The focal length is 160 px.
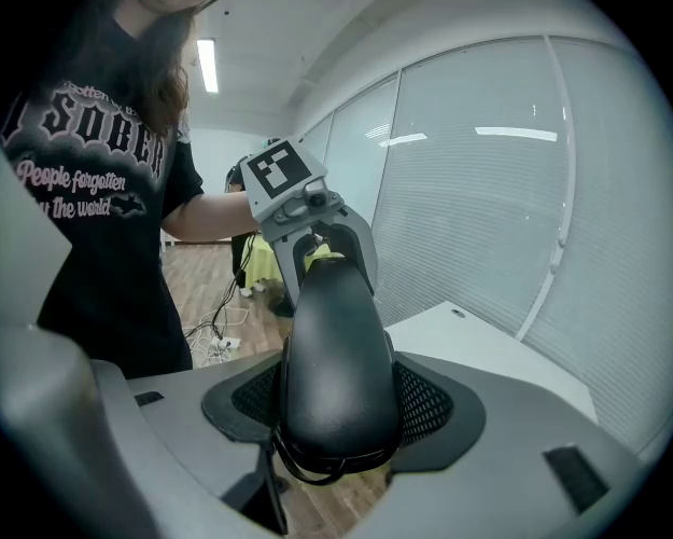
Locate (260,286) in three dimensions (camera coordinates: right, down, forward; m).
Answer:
(-0.901, 0.199, 1.817)

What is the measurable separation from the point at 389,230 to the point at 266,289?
1551mm

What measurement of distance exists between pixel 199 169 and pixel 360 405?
13.871ft

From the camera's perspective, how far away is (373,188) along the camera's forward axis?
1.136m

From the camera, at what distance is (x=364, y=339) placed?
3.57 inches

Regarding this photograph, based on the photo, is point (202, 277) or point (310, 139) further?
point (310, 139)

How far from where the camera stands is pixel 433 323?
19.09 inches

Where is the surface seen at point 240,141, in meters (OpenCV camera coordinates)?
(-1.997, -2.629, 2.559)

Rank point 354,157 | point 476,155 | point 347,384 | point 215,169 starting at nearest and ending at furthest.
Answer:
point 347,384 < point 476,155 < point 354,157 < point 215,169

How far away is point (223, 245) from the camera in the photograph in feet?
9.951

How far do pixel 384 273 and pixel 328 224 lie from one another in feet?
3.213

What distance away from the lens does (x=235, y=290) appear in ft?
5.643

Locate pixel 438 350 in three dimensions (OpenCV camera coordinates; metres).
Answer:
(0.271, 0.218, 0.365)

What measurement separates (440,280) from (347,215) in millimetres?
802

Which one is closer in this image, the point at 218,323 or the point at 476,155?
the point at 476,155

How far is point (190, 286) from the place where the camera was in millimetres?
1546

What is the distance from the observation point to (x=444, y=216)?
73.0cm

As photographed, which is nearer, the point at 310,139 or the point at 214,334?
the point at 214,334

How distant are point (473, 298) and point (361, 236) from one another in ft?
2.553

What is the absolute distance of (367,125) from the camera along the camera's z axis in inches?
43.80

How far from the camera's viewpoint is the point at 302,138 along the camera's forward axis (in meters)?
2.403

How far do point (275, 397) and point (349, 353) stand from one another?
0.169ft

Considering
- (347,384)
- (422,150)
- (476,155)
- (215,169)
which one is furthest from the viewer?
(215,169)
